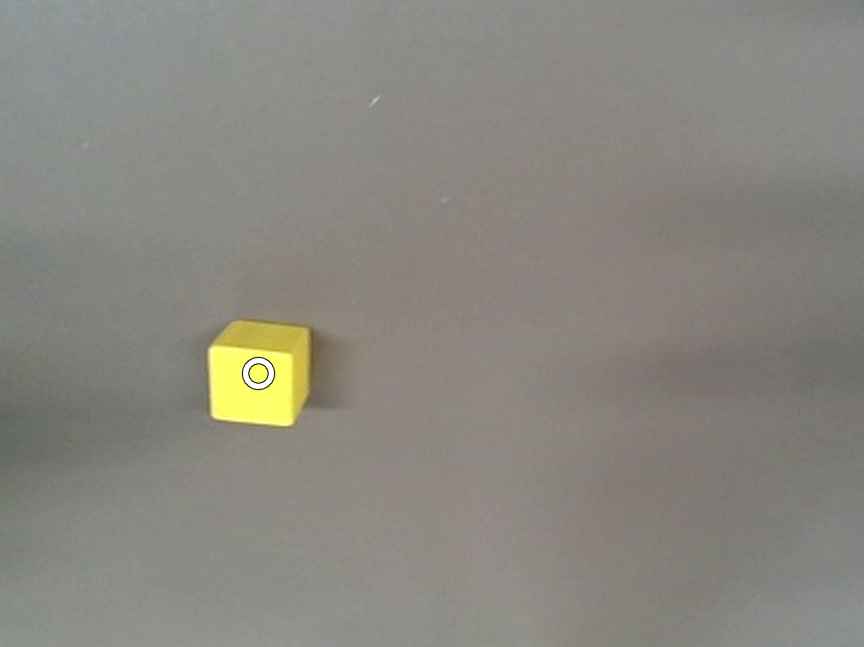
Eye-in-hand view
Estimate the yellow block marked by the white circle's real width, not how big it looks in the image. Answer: Around 62 millimeters.
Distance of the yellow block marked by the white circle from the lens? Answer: Around 466 millimeters.
